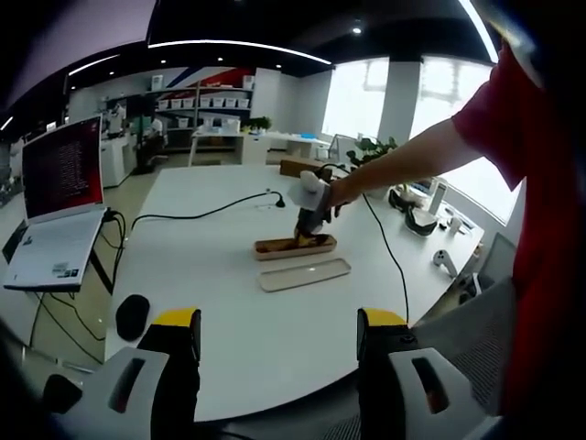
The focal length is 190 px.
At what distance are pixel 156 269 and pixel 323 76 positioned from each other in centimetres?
540.3

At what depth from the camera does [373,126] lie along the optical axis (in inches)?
115.25

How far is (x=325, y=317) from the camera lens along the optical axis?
0.346m

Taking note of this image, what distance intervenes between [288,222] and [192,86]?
6.079 meters

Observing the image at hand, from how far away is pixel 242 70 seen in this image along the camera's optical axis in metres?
4.351

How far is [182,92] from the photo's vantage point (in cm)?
417.9

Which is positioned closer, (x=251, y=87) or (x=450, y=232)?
(x=450, y=232)

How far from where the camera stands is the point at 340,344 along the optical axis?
29.4cm

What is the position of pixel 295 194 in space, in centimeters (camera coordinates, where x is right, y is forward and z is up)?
(1.9, 40.6, 5.7)

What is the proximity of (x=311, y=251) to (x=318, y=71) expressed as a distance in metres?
5.574

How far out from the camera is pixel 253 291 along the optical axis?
0.380 m

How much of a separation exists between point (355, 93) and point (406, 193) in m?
3.350

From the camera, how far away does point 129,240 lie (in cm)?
42.3

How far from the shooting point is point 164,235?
479 millimetres

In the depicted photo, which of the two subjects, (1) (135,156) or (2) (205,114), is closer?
(1) (135,156)

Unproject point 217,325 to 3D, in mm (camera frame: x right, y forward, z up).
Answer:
(-123, 295, -186)
